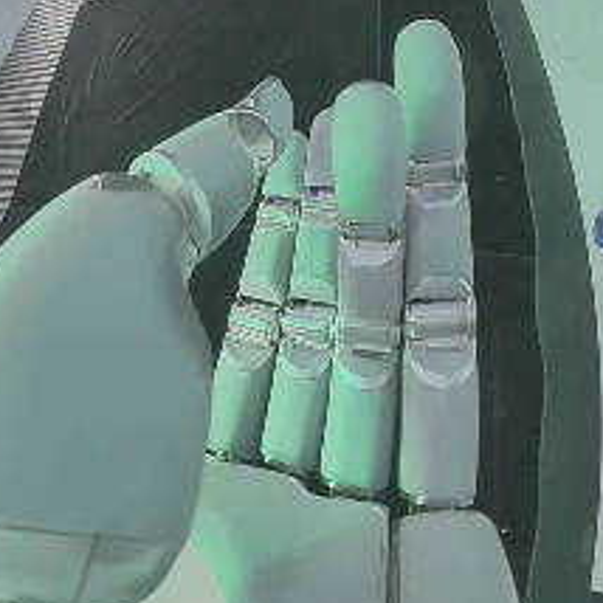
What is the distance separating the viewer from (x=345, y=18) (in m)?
0.93

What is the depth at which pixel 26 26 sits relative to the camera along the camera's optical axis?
1197 millimetres

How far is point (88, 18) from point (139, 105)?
0.57 meters

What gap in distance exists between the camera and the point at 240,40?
95.6 centimetres

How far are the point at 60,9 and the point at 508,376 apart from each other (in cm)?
182.9

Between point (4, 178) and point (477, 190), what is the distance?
53.03 inches

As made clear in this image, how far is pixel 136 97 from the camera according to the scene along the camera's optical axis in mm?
947

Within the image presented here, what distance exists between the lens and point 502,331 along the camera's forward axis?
26.83 inches

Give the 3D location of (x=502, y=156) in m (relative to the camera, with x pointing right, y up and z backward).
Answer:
(0.451, 0.232, -0.777)

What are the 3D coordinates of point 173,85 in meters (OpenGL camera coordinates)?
(-0.337, 0.478, -0.938)

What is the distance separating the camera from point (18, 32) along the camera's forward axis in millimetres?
1197

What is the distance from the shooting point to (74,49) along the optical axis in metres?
1.07

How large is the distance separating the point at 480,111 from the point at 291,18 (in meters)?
0.54

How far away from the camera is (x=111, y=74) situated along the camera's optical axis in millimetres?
992

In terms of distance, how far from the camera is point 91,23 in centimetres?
109.7

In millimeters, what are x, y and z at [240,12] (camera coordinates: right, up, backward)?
(-147, 681, -989)
